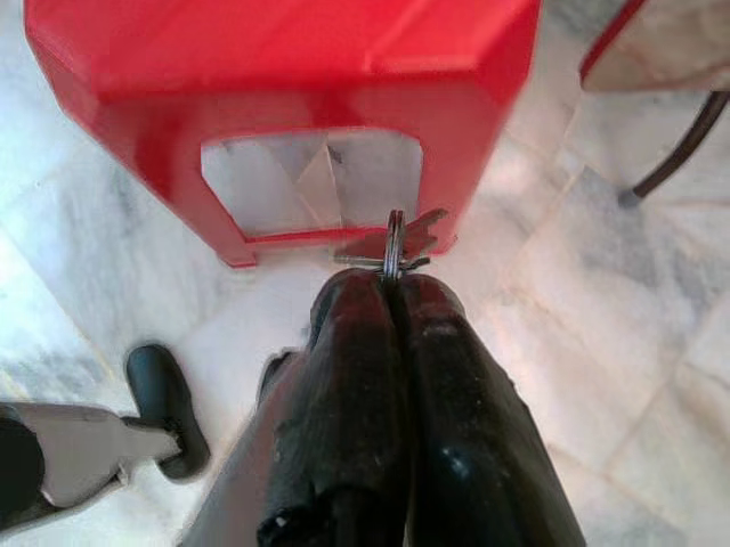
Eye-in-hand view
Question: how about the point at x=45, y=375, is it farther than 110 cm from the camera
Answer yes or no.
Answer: no

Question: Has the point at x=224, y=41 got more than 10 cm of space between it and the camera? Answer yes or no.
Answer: yes

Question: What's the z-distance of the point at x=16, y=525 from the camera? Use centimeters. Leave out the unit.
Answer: 31.1

